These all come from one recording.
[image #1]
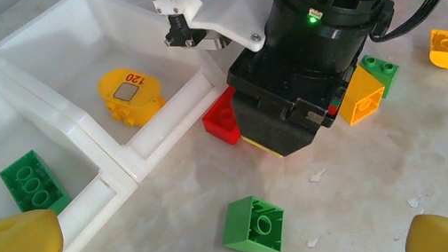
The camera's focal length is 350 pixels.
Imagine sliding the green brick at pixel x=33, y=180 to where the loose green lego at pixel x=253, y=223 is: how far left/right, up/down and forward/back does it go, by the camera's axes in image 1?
right by 17.8 centimeters / down by 2.0 centimeters / back by 4.2 centimeters

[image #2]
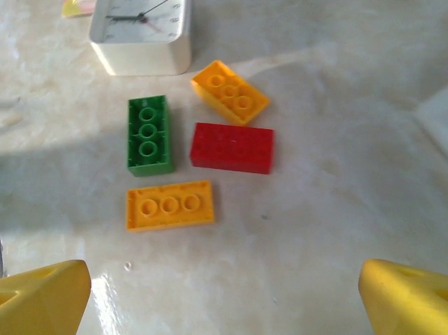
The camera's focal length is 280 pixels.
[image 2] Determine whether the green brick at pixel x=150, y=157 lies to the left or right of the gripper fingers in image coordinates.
left

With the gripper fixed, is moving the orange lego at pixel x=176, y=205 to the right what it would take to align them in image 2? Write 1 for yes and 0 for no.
1

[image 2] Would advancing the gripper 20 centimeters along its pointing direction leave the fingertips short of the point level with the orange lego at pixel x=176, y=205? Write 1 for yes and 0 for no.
0

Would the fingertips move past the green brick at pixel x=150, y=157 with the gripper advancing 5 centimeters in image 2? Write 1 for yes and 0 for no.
0

